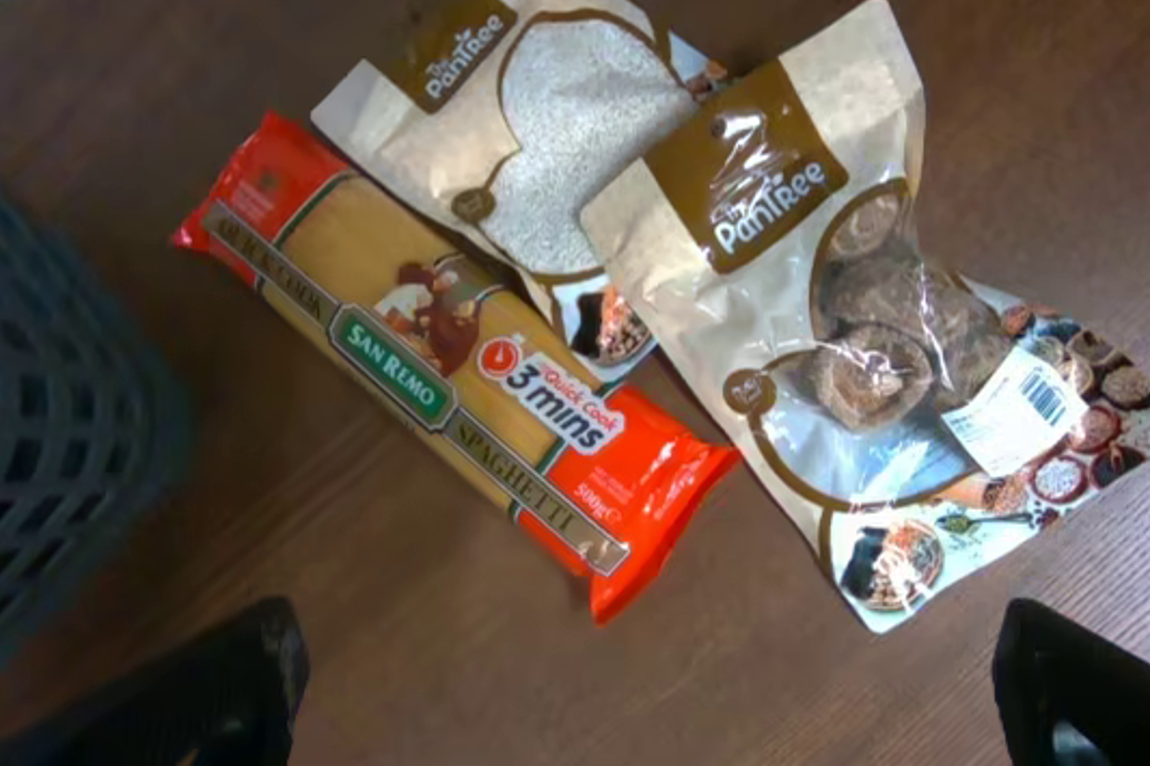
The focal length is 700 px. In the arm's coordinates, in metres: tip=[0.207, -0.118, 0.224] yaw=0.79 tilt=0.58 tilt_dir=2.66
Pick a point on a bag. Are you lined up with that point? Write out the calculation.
Bag: pixel (928, 411)
Spot straight below the gripper: (751, 515)
Gap right in the picture ≈ 0.077 m
Gap up in the picture ≈ 0.046 m
Picture right, in the arm's axes = (cos(yaw), sin(yaw)) = (cos(0.79), sin(0.79)) = (0.704, 0.710)
Picture up, in the arm's axes = (-sin(yaw), cos(yaw)) = (-0.710, 0.704)
Move = gap right * picture right + gap up * picture up = 0.077 * (0.704, 0.710) + 0.046 * (-0.710, 0.704) = (0.022, 0.087) m
Goal = tip + move = (0.207, -0.118) + (0.022, 0.087) = (0.229, -0.031) m
Length of the move = sqrt(0.022^2 + 0.087^2) = 0.090 m
Lined up (within 0.02 m)? 0.090 >= 0.02, so no
